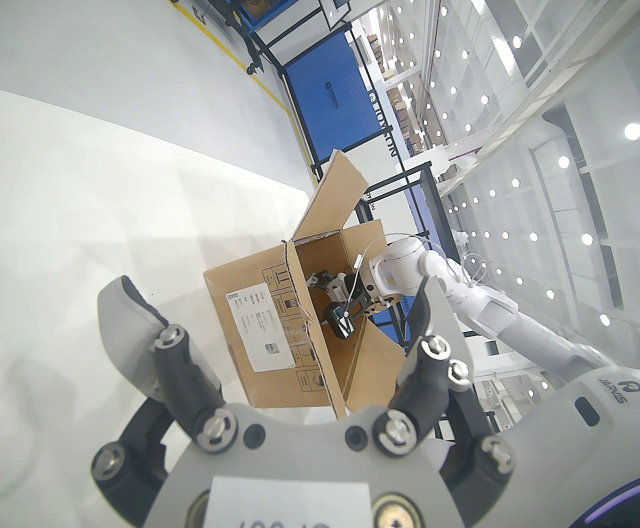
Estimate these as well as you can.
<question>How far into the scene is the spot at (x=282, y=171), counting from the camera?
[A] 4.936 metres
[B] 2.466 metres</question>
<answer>[B]</answer>
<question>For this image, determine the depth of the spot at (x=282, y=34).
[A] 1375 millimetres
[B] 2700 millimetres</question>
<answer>[B]</answer>
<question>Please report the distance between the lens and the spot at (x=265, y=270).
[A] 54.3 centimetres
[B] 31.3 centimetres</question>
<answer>[B]</answer>
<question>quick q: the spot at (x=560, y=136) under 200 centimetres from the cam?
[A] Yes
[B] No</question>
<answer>[B]</answer>
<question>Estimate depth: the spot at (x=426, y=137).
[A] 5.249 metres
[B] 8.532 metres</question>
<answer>[A]</answer>
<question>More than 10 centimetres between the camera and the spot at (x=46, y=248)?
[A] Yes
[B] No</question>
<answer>[A]</answer>
